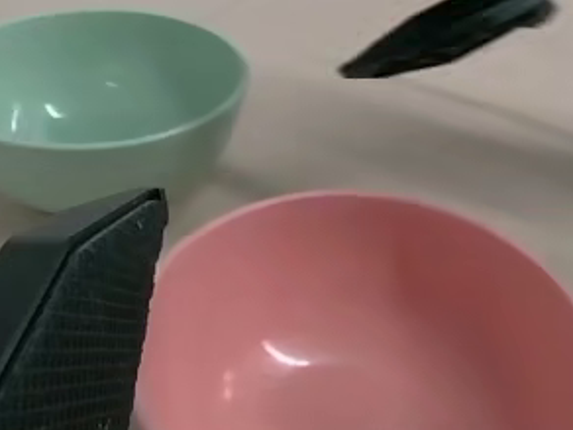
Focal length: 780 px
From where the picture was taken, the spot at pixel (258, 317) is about 29 centimeters away.
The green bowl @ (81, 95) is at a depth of 41 centimeters.
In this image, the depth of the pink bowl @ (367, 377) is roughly 28 centimeters.
